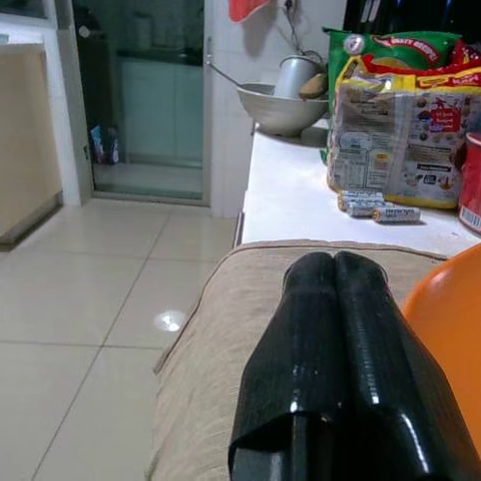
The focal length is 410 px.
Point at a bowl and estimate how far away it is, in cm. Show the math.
Location: (281, 115)
Edges: (242, 102), (316, 121)
Size in pixels = √((316 - 242)² + (121 - 102)²) = 76 px
True size ≈ 11.9 cm
Distance from the camera = focal length × true size / size in pixels = 410 × 11.9 / 76 = 64.2 cm
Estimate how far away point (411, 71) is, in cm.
42.2
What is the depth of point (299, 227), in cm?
35.8
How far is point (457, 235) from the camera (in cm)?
38.5
